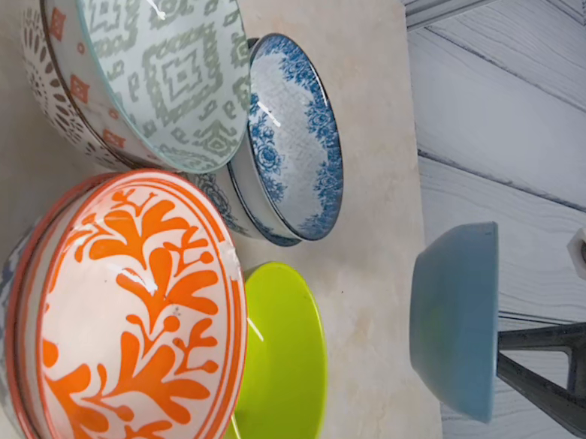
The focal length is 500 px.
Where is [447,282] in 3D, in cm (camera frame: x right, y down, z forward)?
(8.7, 3.5, 35.0)

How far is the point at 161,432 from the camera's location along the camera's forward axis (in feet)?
0.681

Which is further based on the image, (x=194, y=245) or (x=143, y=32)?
(x=143, y=32)

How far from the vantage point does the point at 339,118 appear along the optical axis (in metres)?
0.579

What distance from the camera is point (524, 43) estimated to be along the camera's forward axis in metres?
0.817

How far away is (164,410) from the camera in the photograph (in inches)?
8.55

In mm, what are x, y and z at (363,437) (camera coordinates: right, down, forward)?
(60, 196, 538)

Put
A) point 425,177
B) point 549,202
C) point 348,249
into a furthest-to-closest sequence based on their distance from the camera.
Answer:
point 425,177 > point 549,202 > point 348,249

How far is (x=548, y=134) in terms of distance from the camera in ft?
2.672

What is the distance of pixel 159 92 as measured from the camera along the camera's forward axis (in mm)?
251

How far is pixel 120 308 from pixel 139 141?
0.078 metres

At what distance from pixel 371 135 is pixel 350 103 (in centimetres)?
6.5

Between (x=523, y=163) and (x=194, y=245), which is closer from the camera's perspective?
(x=194, y=245)

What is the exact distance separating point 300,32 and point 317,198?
0.232 meters

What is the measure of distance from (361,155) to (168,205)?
17.58 inches

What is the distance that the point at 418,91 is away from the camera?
87.9 cm

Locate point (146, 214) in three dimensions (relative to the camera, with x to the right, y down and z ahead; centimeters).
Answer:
(-6.0, -0.1, 20.3)

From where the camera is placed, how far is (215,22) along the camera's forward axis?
0.256m

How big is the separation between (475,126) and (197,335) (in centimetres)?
70.4

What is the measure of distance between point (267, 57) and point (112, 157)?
15.0cm

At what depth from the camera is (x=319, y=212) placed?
0.337 metres

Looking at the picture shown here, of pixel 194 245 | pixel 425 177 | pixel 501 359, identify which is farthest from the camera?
pixel 425 177

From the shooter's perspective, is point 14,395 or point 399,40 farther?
point 399,40
